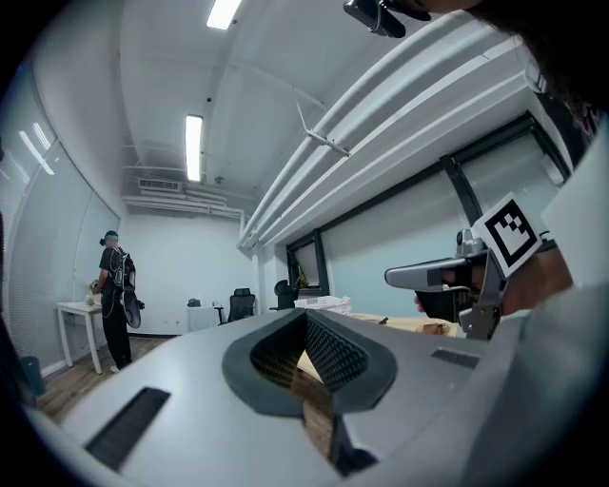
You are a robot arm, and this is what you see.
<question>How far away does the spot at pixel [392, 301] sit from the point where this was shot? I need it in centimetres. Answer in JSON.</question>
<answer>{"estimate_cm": 116.5}</answer>
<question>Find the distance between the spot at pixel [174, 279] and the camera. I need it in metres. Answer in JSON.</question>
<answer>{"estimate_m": 2.197}</answer>
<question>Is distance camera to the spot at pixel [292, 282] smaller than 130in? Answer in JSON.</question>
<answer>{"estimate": true}</answer>
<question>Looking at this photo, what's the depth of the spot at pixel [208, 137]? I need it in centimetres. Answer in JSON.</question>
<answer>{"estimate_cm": 174.5}</answer>
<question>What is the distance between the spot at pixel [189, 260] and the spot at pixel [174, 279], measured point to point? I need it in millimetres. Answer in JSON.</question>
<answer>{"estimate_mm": 492}</answer>
